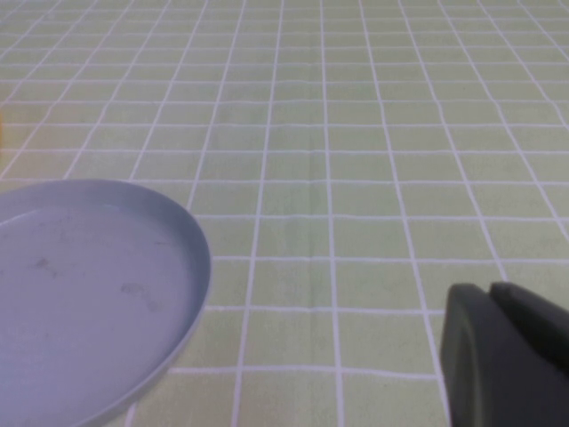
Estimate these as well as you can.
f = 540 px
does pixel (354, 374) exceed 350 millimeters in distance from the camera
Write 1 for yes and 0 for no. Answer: 0
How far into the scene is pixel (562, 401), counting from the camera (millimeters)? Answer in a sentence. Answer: That's 75 millimeters.
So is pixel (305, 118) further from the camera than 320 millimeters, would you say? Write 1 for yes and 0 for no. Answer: 1
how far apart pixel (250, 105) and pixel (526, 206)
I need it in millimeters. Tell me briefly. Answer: Approximately 253 millimeters.
